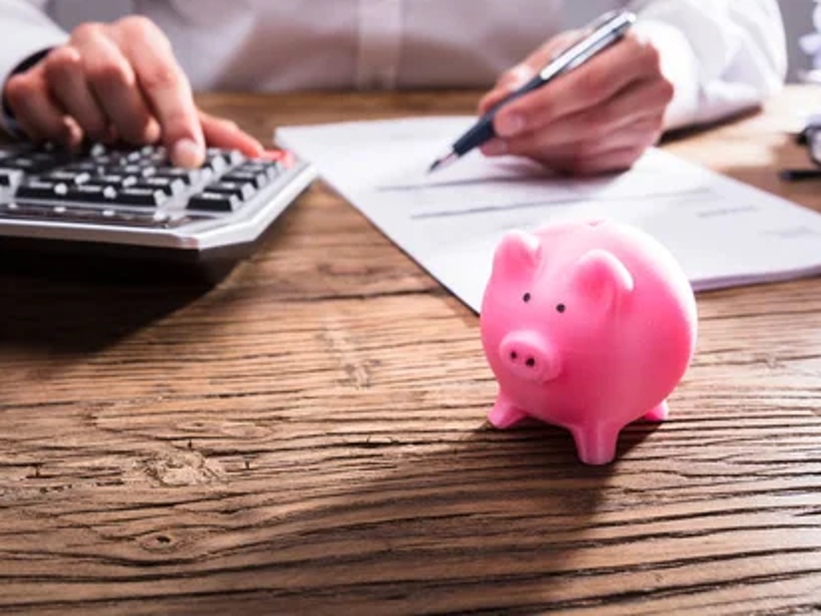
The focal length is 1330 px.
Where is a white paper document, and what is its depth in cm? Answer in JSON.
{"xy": [539, 196], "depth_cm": 61.0}
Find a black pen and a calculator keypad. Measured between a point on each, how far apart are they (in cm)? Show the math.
Black pen: pixel (545, 76), depth ~ 64.1 cm
Calculator keypad: pixel (100, 178), depth ~ 54.4 cm
Difference in the image plane ~ 20.2 cm
Depth difference = 64.1 - 54.4 = 9.7 cm
Total distance = sqrt(difference in the image plane**2 + depth difference**2) = sqrt(20.2**2 + 9.7**2) = 22.4 cm
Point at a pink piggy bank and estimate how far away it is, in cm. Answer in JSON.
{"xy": [586, 329], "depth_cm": 39.1}
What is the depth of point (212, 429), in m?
0.41
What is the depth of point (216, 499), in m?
0.38
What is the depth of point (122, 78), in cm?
63.7
